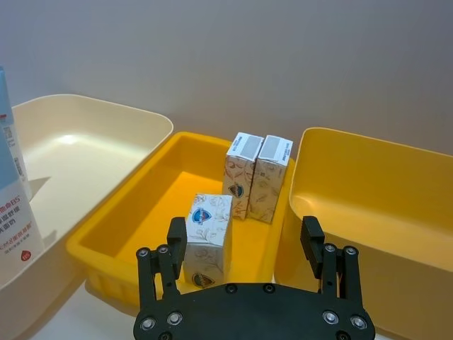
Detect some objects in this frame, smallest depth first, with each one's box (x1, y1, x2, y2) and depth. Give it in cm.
white floral box: [183, 194, 232, 288], 22.7 cm
blue and white package: [0, 134, 44, 287], 24.8 cm
blue and white package: [0, 66, 32, 200], 31.0 cm
white floral box: [247, 135, 293, 223], 32.3 cm
white floral box: [222, 132, 263, 219], 32.4 cm
yellow plastic bin: [67, 132, 294, 305], 34.4 cm
yellow plastic bin: [275, 128, 453, 340], 39.6 cm
cream plastic bin: [0, 95, 173, 340], 47.9 cm

